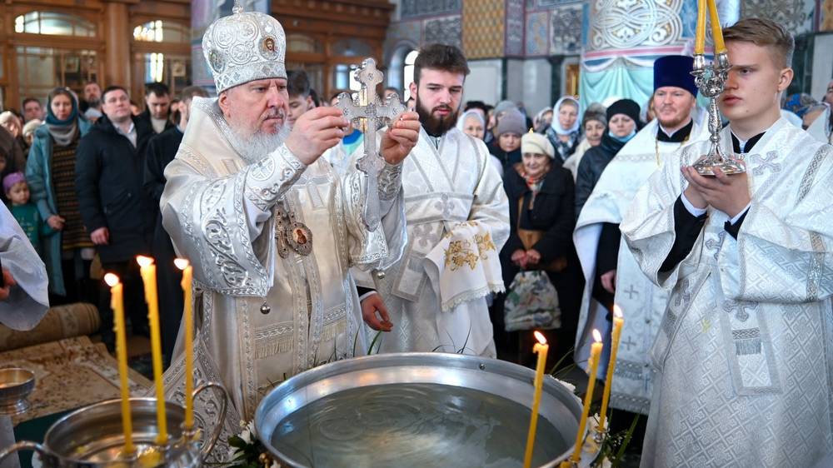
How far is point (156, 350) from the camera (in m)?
0.904
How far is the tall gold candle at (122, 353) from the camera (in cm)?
85.9
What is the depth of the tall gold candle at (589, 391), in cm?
105.8
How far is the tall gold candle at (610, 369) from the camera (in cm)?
109.3
